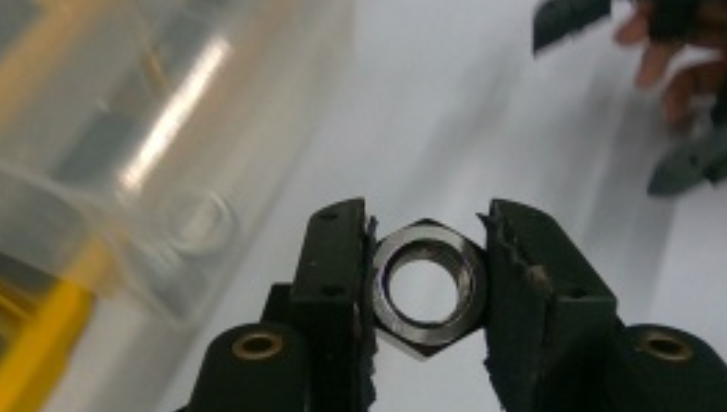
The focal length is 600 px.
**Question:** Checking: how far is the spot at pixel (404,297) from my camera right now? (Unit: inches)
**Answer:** ~11.4 in

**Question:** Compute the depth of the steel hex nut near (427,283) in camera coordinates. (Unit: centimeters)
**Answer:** ~29.3 cm

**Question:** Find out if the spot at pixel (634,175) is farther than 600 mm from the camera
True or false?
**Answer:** false

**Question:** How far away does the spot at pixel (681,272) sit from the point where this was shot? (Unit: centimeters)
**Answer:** ~29.6 cm

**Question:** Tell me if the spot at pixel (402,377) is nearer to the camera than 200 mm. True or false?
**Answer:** false

